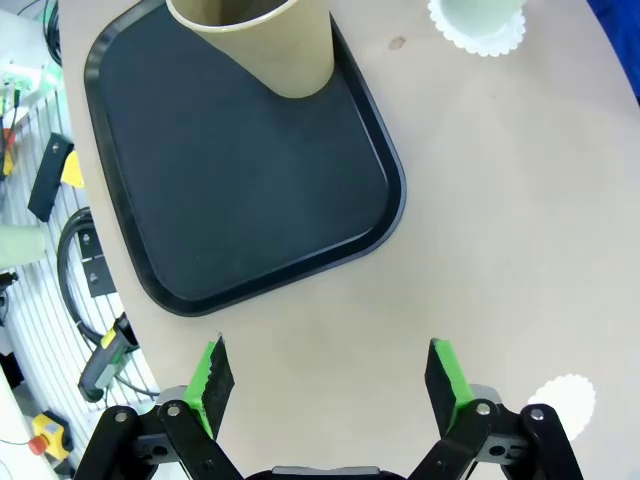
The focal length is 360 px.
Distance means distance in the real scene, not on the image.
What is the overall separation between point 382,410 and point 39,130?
705 millimetres

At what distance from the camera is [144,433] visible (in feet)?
0.274

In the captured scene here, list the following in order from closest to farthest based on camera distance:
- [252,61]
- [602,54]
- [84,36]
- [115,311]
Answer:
[252,61], [602,54], [84,36], [115,311]

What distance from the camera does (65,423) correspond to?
549 millimetres

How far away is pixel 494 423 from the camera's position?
0.272 ft

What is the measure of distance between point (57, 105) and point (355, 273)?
0.597 meters

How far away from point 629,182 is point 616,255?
0.074m

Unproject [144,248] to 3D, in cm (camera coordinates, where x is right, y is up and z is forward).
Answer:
(-17.7, 0.1, 32.6)

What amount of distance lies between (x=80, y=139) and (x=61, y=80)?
0.312 meters

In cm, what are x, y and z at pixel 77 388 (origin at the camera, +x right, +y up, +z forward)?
(-46.1, -26.0, 53.0)

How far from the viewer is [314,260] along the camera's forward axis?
30.3 cm

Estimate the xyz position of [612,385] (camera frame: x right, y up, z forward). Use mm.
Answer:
(311, -148, 284)

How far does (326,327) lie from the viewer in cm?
31.6

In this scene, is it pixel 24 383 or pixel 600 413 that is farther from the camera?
pixel 24 383

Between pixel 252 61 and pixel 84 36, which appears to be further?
pixel 84 36

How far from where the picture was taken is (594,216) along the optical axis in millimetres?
273

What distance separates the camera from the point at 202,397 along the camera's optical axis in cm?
9.8

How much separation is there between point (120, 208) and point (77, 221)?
252 millimetres

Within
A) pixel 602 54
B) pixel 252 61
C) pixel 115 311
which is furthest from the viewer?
pixel 115 311

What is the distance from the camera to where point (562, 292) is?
0.933 ft

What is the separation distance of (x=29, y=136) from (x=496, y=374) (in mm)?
815

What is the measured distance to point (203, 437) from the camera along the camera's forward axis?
0.259ft

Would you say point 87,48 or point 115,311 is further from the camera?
point 115,311
